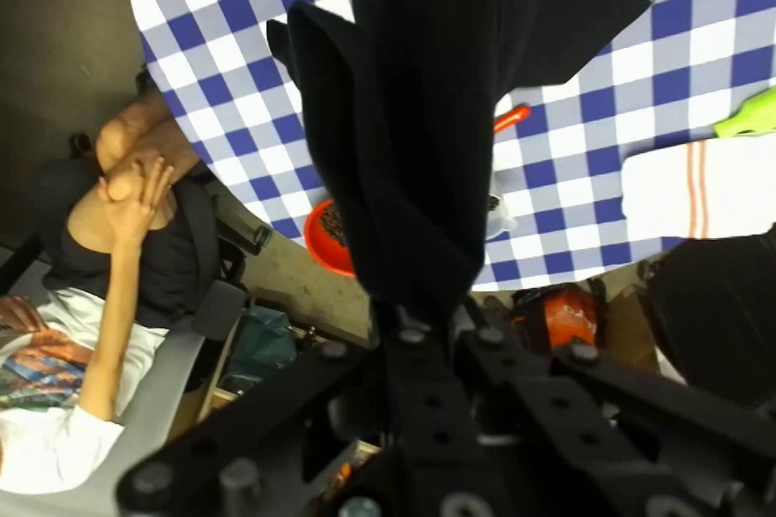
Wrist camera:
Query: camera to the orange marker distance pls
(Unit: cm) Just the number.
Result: 71.8
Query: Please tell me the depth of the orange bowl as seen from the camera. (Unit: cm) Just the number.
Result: 91.6
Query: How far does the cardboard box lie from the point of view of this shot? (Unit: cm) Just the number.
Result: 164.1
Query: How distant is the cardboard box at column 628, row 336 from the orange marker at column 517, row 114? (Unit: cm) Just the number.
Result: 122.7
